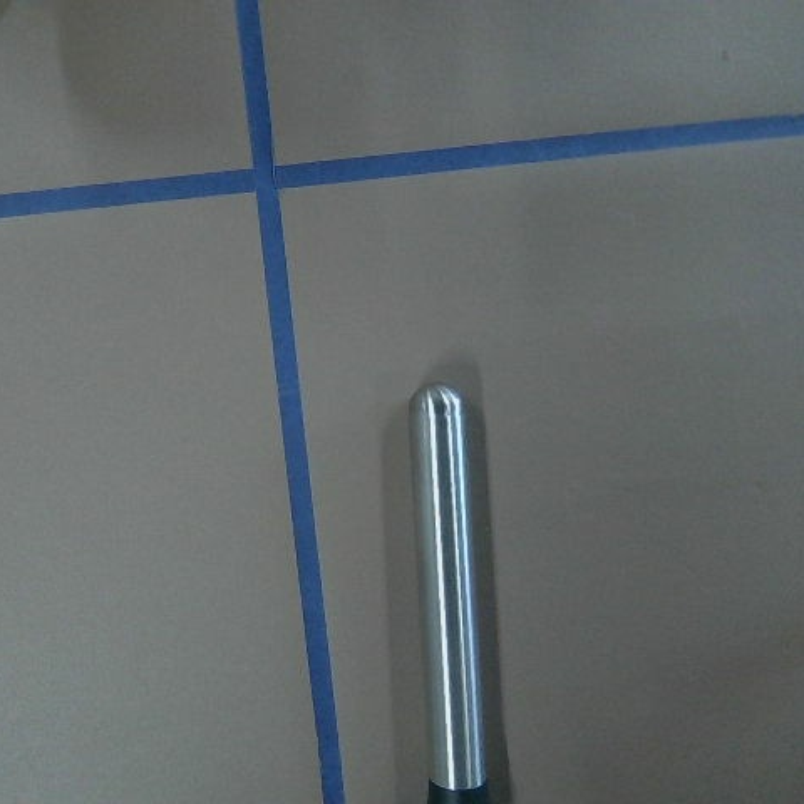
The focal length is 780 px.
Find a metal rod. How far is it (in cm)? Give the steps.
Pixel: (436, 411)
Edges: (421, 591), (474, 588)
Size in pixels = √((474 - 421)² + (591 - 588)²) = 53 px
True size ≈ 2.3 cm
Distance from the camera = focal length × true size / size in pixels = 780 × 2.3 / 53 = 33.8 cm
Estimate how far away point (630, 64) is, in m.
0.337
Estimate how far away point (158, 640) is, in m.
0.351
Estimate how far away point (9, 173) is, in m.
0.334
